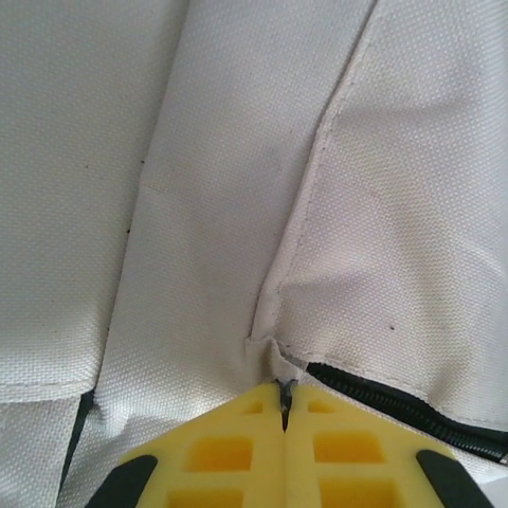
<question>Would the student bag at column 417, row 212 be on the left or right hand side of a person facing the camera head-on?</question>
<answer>left</answer>
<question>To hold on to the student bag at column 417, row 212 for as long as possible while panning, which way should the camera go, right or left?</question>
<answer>right</answer>
